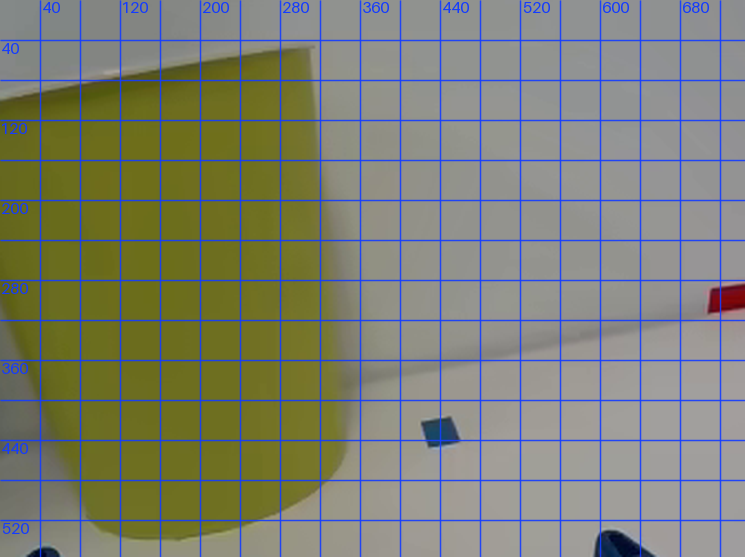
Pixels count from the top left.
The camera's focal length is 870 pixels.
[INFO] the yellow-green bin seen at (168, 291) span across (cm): 17.2
